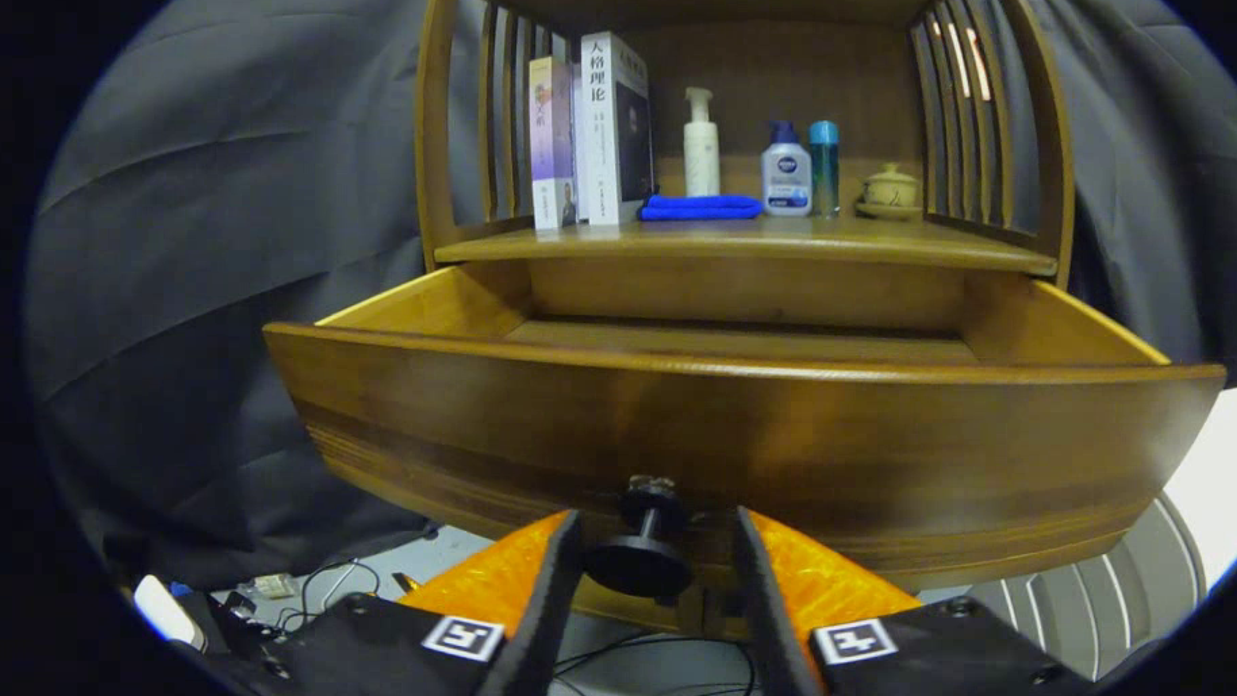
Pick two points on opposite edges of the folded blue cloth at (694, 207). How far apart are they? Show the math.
True size ≈ 13.8 cm
Edge pixels: (641, 209), (764, 206)
Size in pixels = √((764 − 641)² + (209 − 206)²) = 123 px
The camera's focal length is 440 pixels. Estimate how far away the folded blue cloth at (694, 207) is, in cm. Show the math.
Distance from the camera = focal length × true size ÷ size in pixels = 440 × 13.8 ÷ 123 = 49.4 cm
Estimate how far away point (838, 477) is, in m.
0.142
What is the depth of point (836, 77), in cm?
49.9
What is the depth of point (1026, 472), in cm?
12.5
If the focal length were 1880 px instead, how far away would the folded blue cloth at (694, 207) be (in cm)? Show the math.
Distance from the camera = focal length × true size ÷ size in pixels = 1880 × 13.8 ÷ 123 = 210.9 cm
